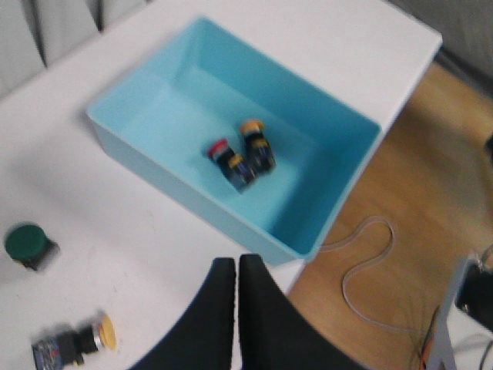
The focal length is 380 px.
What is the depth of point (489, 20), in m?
0.90
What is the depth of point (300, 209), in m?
0.55
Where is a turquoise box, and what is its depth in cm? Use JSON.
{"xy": [189, 98], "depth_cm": 59.4}
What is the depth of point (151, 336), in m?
0.44
